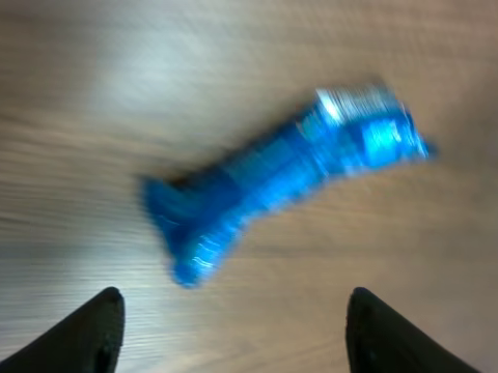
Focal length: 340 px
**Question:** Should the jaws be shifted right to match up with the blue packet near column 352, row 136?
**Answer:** Yes.

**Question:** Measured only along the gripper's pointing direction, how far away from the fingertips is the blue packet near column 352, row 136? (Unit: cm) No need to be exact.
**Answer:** It's 13 cm.

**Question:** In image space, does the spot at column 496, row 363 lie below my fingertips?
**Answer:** Yes.

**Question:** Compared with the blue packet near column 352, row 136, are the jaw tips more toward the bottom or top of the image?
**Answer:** The jaw tips are closer to the bottom edge than the blue packet near column 352, row 136.

